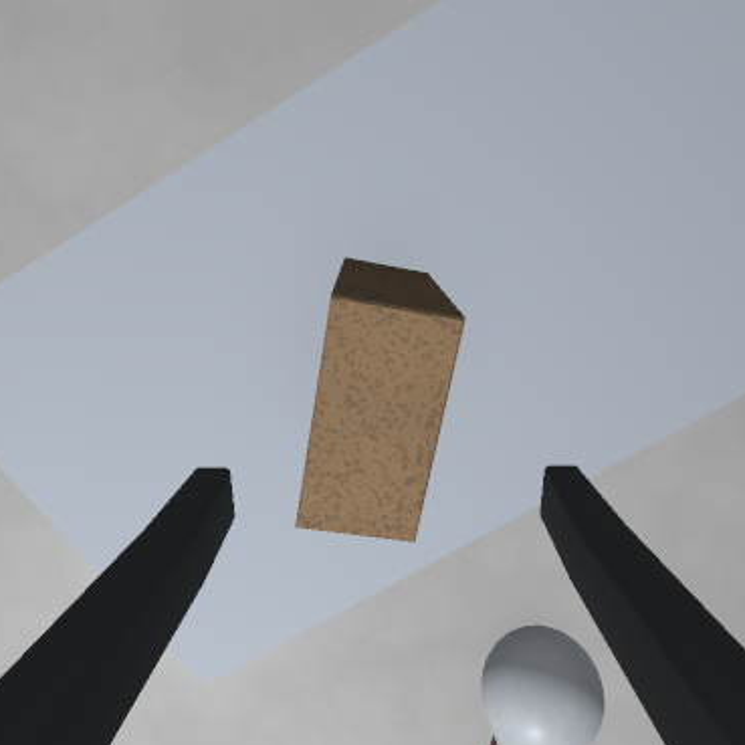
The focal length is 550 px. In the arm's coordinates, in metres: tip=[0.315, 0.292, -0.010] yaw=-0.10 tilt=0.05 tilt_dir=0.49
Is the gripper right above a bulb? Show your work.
Bulb: pixel (542, 695)
Spot straight below the gripper: (384, 435)
Gap right in the image ~ 0.071 m
Gap up in the image ~ -0.148 m
Image right, in the arm's axes = (cos(yaw), sin(yaw)) = (cos(-0.10), sin(-0.10)) = (0.995, -0.100)
Image up, in the arm's axes = (-sin(yaw), cos(yaw)) = (0.100, 0.995)
Move = gap right * image right + gap up * image up = 0.071 * (0.995, -0.100) + (-0.148) * (0.100, 0.995) = (0.056, -0.154) m
New position = tip + move = (0.315, 0.292) + (0.056, -0.154) = (0.371, 0.138) m
Length of the move = sqrt(0.056**2 + (-0.154)**2) = 0.164 m
Lined up (within 0.02 m)? 0.164 >= 0.02, so no
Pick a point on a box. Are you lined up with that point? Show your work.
Box: pixel (378, 402)
Spot straight below the gripper: (384, 435)
Gap right in the image ~ -0.001 m
Gap up in the image ~ 0.009 m
Image right, in the arm's axes = (cos(yaw), sin(yaw)) = (cos(-0.10), sin(-0.10)) = (0.995, -0.100)
Image up, in the arm's axes = (-sin(yaw), cos(yaw)) = (0.100, 0.995)
Move = gap right * image right + gap up * image up = -0.001 * (0.995, -0.100) + 0.009 * (0.100, 0.995) = (0.000, 0.009) m
New position = tip + move = (0.315, 0.292) + (0.000, 0.009) = (0.315, 0.301) m
Length of the move = sqrt(0.000**2 + 0.009**2) = 0.009 m
Lined up (within 0.02 m)? 0.009 < 0.02, so yes
